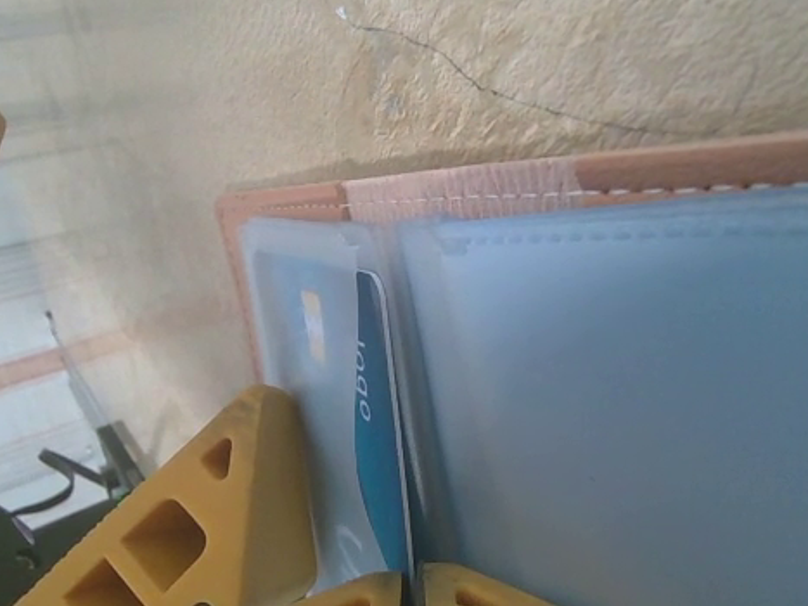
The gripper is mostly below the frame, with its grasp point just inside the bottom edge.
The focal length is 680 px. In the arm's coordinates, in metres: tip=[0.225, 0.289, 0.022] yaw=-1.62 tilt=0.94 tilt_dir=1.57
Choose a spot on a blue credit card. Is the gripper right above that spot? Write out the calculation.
Blue credit card: pixel (376, 418)
Spot straight below the gripper: (468, 568)
Offset right in the picture: about -0.016 m
Offset up in the picture: about 0.018 m
Picture right, in the arm's axes = (cos(yaw), sin(yaw)) = (cos(-1.62), sin(-1.62)) = (-0.049, -0.999)
Picture up, in the arm's axes = (-sin(yaw), cos(yaw)) = (0.999, -0.049)
Move = offset right * picture right + offset up * picture up = -0.016 * (-0.049, -0.999) + 0.018 * (0.999, -0.049) = (0.019, 0.015) m
Target = tip + move = (0.225, 0.289) + (0.019, 0.015) = (0.244, 0.304) m
Distance to move = sqrt(0.019^2 + 0.015^2) = 0.024 m
Lined up (within 0.02 m)? 0.024 >= 0.02, so no
